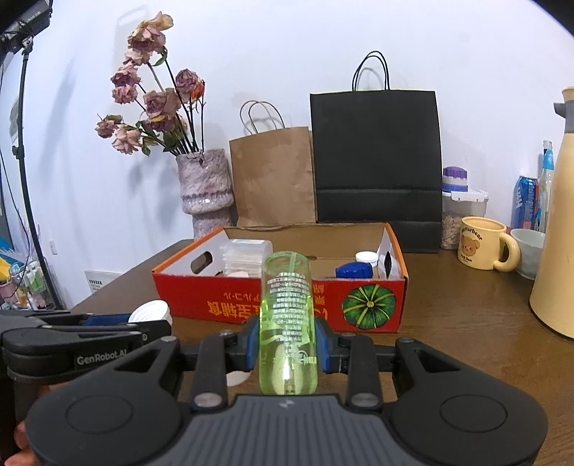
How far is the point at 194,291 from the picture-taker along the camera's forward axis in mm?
330

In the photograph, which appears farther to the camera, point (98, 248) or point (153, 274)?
point (98, 248)

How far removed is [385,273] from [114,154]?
3.132 feet

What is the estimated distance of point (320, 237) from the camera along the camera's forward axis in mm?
499

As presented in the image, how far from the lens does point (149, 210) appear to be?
810 millimetres

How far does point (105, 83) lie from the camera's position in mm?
658

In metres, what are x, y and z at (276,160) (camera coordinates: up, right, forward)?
(0.223, -0.027, 0.571)

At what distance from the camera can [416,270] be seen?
1.411 ft

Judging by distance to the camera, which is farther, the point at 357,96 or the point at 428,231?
the point at 428,231

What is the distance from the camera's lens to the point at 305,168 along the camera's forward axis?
1.840 feet

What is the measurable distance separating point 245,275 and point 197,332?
10.7 cm

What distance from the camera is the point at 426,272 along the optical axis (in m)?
0.415

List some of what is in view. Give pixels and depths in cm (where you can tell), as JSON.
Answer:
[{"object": "bear mug", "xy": [481, 244], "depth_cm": 38.0}, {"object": "black paper bag", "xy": [375, 158], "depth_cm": 46.5}, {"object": "cream jug", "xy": [556, 229]}, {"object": "green transparent bottle", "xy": [287, 323]}, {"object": "brown paper bag", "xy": [271, 176], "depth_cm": 58.4}]

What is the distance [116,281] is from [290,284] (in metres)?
0.536

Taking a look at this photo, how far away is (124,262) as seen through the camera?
0.948 m

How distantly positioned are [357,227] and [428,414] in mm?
447

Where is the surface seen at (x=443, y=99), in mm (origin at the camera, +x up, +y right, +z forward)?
(372, 361, 457)

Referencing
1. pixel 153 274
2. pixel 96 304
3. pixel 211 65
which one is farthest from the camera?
pixel 211 65
